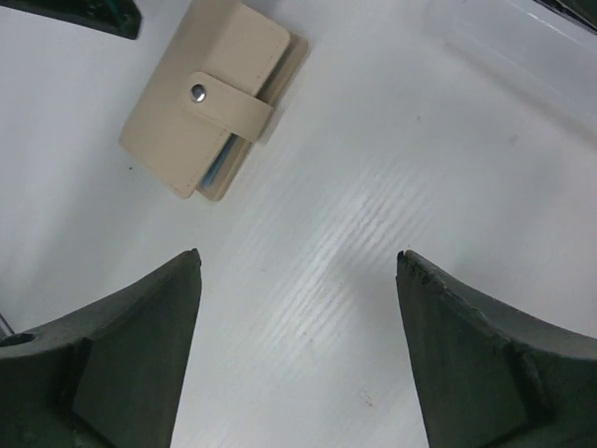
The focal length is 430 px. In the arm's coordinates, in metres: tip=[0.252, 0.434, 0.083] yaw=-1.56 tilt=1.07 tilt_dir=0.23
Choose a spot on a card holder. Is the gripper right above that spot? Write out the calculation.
Card holder: at (231, 59)
Going straight down, the gripper lands at: (352, 262)
Offset right in the image ≈ -0.056 m
Offset up in the image ≈ 0.106 m
Image right, in the arm's axes = (cos(yaw), sin(yaw)) = (cos(-1.56), sin(-1.56)) = (0.011, -1.000)
Image up, in the arm's axes = (-sin(yaw), cos(yaw)) = (1.000, 0.011)
Move = offset right × image right + offset up × image up = -0.056 × (0.011, -1.000) + 0.106 × (1.000, 0.011) = (0.105, 0.057) m
Target = tip + move = (0.252, 0.434) + (0.105, 0.057) = (0.357, 0.491) m
Distance to move = √(0.105² + 0.057²) = 0.119 m
Lined up (within 0.02 m)? 0.119 ≥ 0.02, so no
